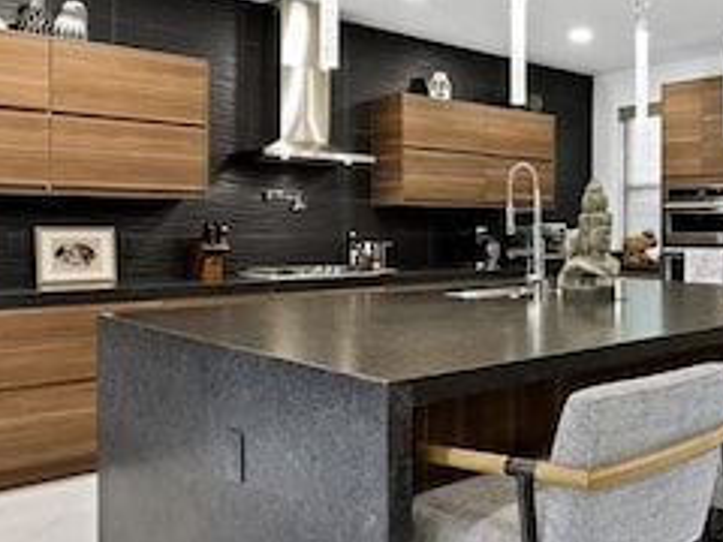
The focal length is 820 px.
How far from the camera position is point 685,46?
5.78m

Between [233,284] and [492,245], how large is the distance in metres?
2.23

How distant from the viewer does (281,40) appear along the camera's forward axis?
16.8 feet

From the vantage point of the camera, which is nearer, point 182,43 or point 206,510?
point 206,510

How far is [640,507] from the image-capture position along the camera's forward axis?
4.87ft

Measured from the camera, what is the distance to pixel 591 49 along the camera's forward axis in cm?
597

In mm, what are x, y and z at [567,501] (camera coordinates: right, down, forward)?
(365, 402, 1409)

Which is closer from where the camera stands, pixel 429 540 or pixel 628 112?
pixel 429 540

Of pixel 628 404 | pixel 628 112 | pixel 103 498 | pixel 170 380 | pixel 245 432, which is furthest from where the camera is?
pixel 628 112

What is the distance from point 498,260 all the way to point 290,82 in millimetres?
2050

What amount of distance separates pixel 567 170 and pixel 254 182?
2874 millimetres

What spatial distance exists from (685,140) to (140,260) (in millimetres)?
3633

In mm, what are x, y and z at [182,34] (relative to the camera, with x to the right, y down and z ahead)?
(-957, -1370, 5051)

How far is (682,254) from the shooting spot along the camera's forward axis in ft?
17.9

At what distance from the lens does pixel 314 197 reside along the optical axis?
18.3 ft

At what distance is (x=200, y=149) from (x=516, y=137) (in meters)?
2.30

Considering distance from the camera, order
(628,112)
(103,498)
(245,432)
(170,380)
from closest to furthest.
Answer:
(245,432) < (170,380) < (103,498) < (628,112)

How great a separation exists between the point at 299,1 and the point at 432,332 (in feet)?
11.4

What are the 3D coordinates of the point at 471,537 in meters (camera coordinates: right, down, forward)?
(0.22, 0.51, 1.60)

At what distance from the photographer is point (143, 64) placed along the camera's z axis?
4579mm

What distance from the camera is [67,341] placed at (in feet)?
13.9

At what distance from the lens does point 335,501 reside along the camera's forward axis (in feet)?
5.54

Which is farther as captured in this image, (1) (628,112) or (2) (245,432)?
(1) (628,112)
